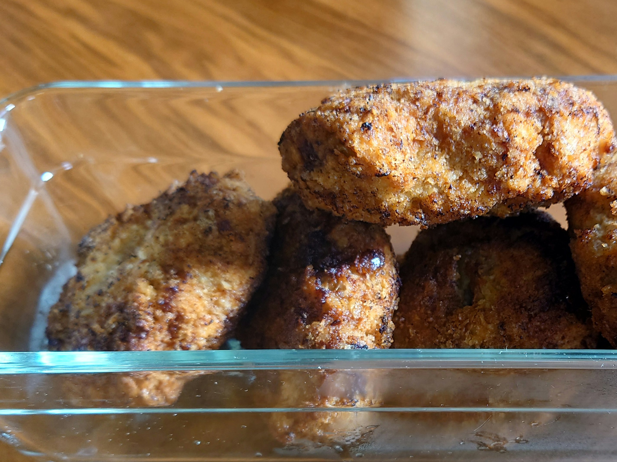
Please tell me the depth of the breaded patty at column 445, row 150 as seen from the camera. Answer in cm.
I'd estimate 27.3 cm.

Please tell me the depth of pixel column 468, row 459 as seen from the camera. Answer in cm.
Close to 29.7 cm.

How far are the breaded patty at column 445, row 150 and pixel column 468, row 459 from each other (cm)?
Straight line: 8.9 cm.

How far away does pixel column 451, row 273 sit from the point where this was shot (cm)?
The depth is 31.0 cm.

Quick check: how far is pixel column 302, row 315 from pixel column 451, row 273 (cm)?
It's about 4.9 cm.

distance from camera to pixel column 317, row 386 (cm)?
The camera is 26.5 cm from pixel column 317, row 386.

